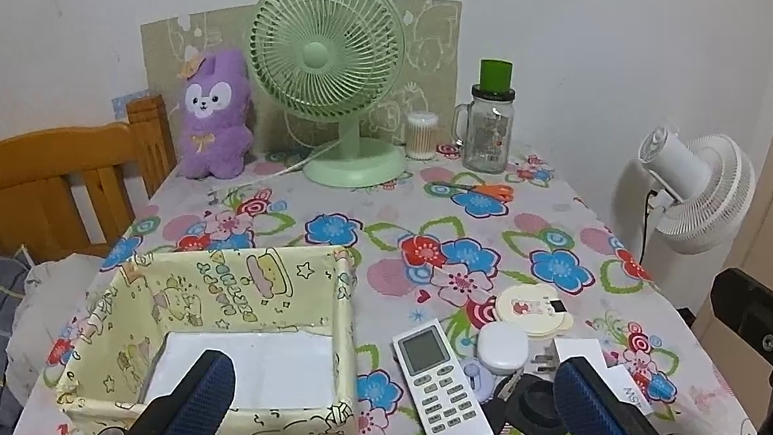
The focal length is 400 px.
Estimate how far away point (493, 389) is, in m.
0.310
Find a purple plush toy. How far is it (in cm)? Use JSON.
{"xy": [211, 125], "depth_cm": 59.2}
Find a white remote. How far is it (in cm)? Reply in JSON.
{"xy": [440, 388], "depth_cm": 28.5}
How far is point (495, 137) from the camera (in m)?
0.620
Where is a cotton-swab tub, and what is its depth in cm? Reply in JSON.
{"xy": [422, 134], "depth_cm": 67.5}
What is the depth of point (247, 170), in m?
0.658
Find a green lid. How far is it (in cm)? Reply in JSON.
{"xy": [496, 75], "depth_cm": 57.1}
